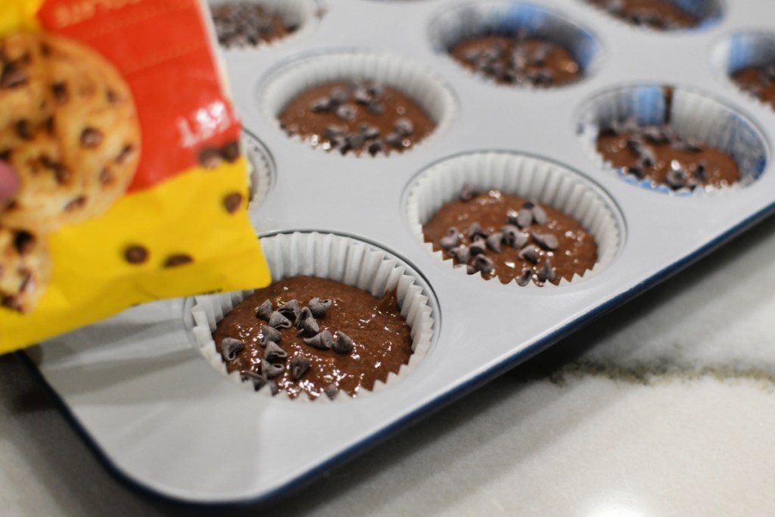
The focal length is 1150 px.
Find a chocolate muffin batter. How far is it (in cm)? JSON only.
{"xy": [324, 363], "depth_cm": 32.1}
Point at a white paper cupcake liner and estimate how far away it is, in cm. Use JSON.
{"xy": [331, 267], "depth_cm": 34.9}
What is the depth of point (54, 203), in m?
0.268
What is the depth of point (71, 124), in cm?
26.7
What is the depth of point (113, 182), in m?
0.268
